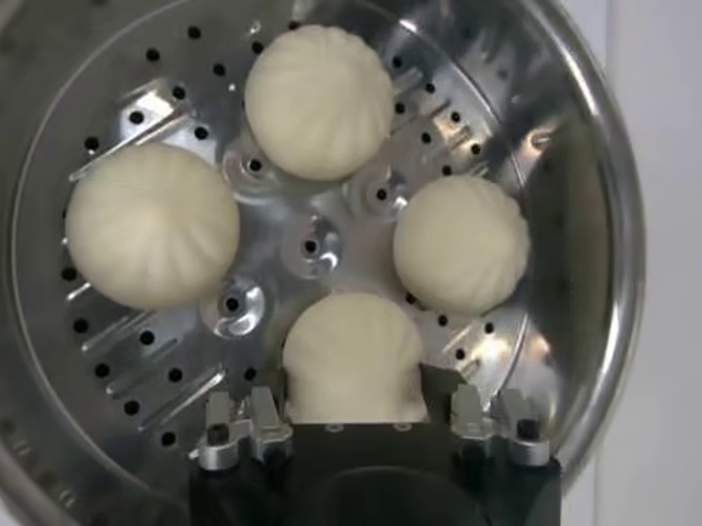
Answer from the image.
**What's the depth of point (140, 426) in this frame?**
8.6 inches

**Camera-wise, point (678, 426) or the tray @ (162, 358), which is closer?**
the tray @ (162, 358)

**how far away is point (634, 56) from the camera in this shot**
19.1 inches

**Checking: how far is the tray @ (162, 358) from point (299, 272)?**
3.2 inches

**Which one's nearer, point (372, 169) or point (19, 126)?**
point (19, 126)

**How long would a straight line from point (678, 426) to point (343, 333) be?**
16.9 inches

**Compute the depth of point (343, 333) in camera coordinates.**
9.4 inches

